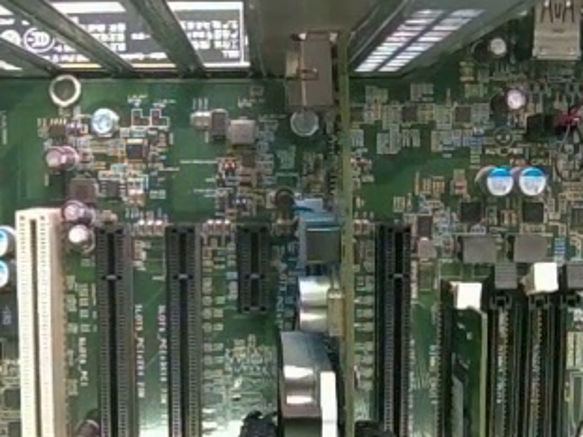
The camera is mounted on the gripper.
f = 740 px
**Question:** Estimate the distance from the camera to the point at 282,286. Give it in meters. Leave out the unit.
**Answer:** 0.220

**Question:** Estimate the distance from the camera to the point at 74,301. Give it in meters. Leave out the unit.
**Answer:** 0.218

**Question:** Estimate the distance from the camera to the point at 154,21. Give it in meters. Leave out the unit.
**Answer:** 0.139

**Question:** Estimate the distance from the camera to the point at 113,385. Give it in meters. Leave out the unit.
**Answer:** 0.220

